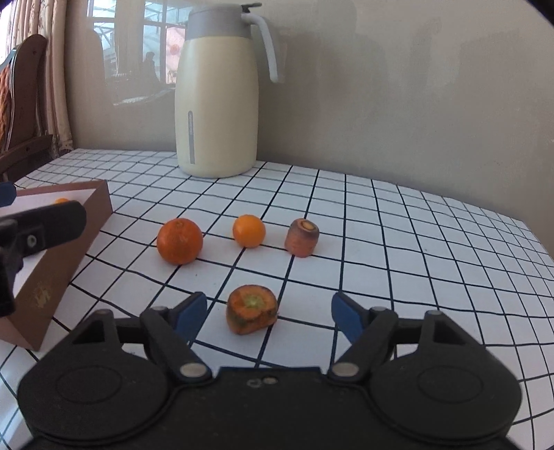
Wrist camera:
Would you say the smaller orange @ (249, 228) is narrower than 56 mm? (Y/N)
Answer: Y
The direction from the cream thermos jug to the smaller orange @ (249, 228) in the image: down or up?
Answer: down
